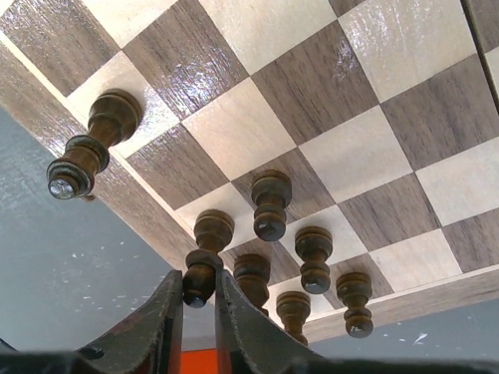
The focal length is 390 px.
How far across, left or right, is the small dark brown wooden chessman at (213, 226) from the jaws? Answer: right by 0.5 cm
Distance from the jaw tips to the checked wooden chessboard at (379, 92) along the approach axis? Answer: approx. 2.9 cm
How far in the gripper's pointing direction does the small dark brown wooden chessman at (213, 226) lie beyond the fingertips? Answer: approx. 2.3 cm
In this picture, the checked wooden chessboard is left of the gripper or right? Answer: right
